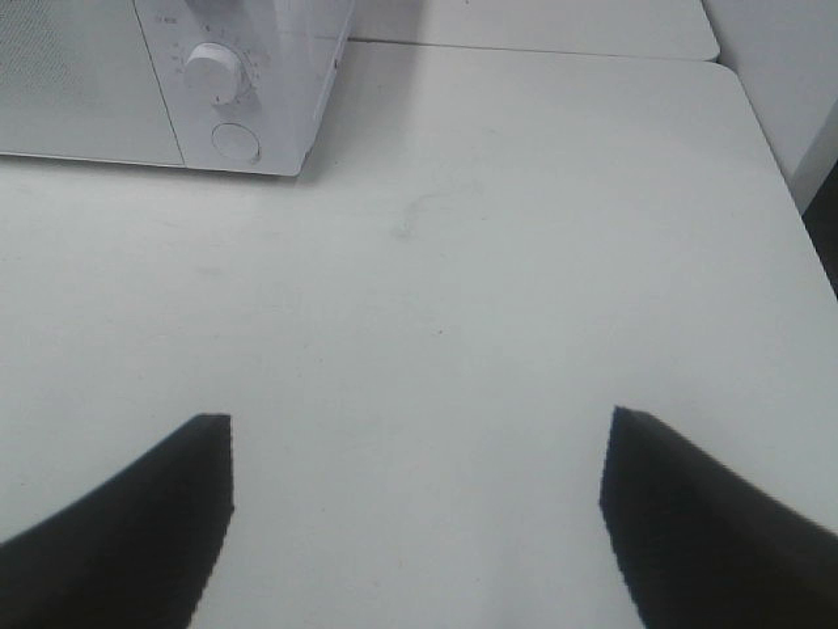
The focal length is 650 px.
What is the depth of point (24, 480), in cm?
37.3
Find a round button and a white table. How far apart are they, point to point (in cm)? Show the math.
Round button: pixel (236, 142), depth: about 50.1 cm
White table: pixel (523, 262), depth: about 49.1 cm
Offset across the image: about 23.6 cm
Depth offset = 50.1 - 49.1 = 1.0 cm
Straight-line distance = sqrt(offset across the image^2 + depth offset^2) = sqrt(23.6^2 + 1.0^2) = 23.6 cm
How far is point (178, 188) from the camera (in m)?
0.535
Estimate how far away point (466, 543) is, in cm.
35.4
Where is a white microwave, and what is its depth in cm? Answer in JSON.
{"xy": [79, 79], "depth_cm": 47.4}
